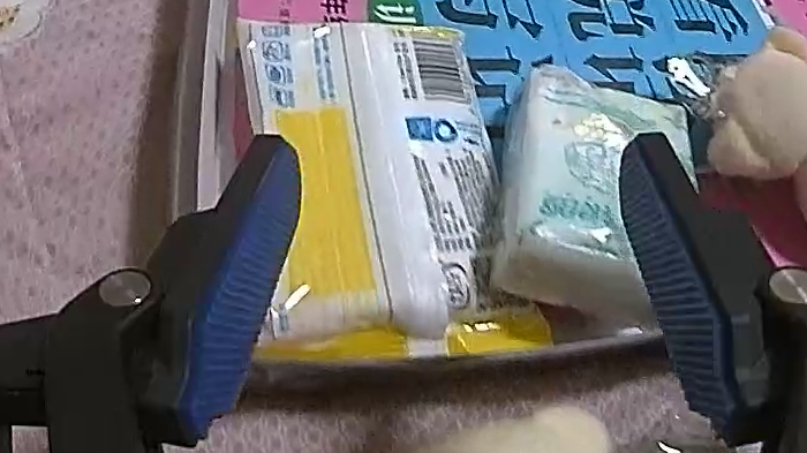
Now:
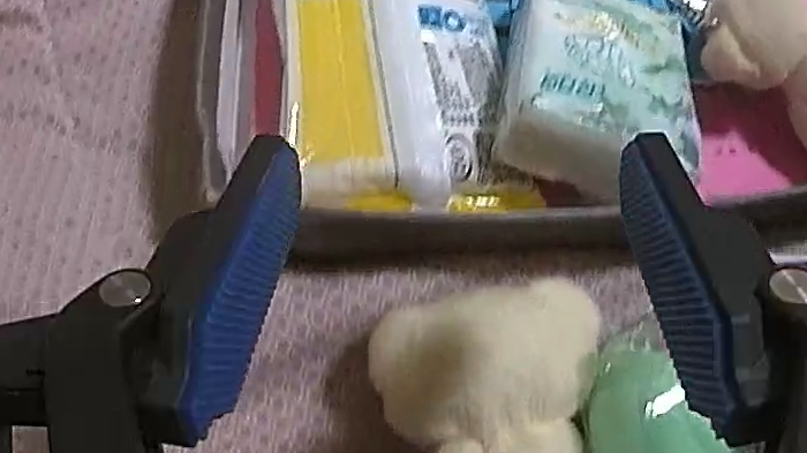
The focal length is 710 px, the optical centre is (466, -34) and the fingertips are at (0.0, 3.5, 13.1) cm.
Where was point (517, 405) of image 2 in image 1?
out of view
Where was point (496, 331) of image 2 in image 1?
out of view
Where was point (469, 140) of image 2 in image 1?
[466, 266]
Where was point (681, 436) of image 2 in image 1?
out of view
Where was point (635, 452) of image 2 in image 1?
out of view
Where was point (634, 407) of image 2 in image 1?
out of view
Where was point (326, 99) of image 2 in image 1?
[312, 228]
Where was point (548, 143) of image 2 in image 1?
[550, 270]
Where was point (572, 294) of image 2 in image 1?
[578, 419]
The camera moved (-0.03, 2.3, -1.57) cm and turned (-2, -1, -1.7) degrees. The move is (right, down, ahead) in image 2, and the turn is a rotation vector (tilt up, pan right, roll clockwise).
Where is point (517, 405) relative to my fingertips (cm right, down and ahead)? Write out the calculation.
Same point in image 1: out of view, so can't triangulate
Depth by eye: about 13.6 cm
Right of the camera: about 1.1 cm
Down from the camera: about 9.8 cm
From the fingertips = (right, down, depth) - fingertips = (1.1, 9.8, 13.6) - (0.0, 3.5, 13.1) = (1.1, 6.3, 0.5) cm
Between the fingers? no
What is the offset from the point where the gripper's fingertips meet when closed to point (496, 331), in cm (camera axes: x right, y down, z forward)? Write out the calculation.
Same point in image 1: out of view, so can't triangulate
Depth by eye: about 14.6 cm
Right of the camera: about 0.7 cm
Down from the camera: about 8.3 cm
From the fingertips = (right, down, depth) - fingertips = (0.7, 8.3, 14.6) - (0.0, 3.5, 13.1) = (0.7, 4.8, 1.5) cm
Between the fingers? no
